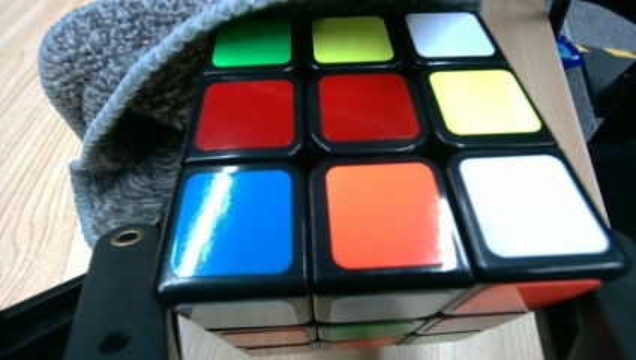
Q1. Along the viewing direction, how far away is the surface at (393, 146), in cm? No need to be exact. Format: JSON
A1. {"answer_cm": 6}

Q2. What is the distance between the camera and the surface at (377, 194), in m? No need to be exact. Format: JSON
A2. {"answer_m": 0.06}

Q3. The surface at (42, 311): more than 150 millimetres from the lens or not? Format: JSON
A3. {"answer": false}

